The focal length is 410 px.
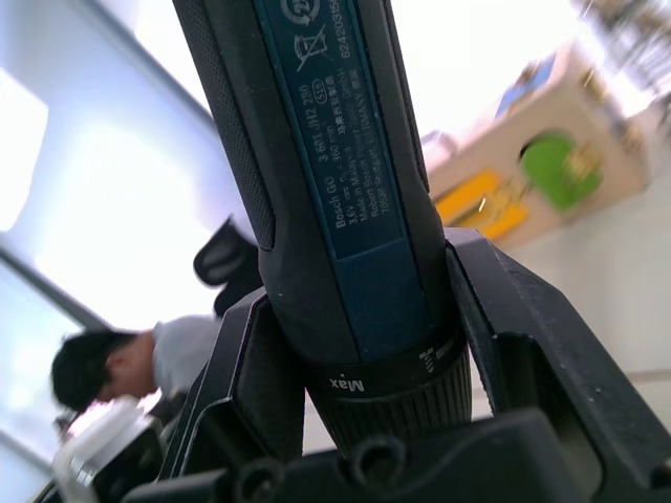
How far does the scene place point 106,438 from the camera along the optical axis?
0.21 m

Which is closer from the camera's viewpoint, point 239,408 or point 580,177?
point 239,408

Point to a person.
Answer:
[116,363]

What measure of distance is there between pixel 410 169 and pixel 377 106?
1.1 cm

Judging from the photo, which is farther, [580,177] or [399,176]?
[580,177]

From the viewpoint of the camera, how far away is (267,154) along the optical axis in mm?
61

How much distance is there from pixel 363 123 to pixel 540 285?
3.7 cm

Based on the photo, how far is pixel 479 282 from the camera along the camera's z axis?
2.53 inches

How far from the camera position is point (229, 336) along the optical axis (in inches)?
2.86

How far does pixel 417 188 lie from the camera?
6.6 centimetres

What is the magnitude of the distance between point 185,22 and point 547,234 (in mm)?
479

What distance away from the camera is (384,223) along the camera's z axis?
6.5 cm

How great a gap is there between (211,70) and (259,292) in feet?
0.14

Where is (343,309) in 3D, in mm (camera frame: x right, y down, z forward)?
(1, 10, 68)

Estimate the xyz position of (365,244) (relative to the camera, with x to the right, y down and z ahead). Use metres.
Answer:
(0.005, 0.000, 0.065)

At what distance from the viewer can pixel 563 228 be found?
1.484 ft

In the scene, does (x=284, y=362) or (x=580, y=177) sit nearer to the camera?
(x=284, y=362)

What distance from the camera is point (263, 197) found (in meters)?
0.06
